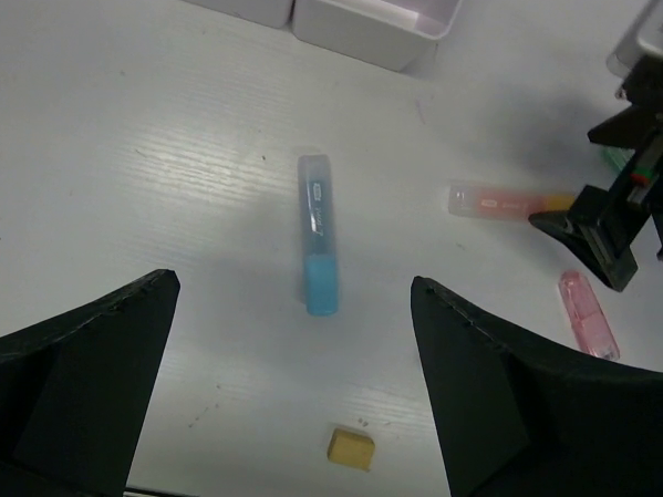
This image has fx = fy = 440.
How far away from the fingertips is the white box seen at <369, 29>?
About 194 mm straight-line.
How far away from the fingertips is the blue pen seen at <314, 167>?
About 181 mm straight-line.
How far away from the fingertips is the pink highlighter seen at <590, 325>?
About 316 mm straight-line.
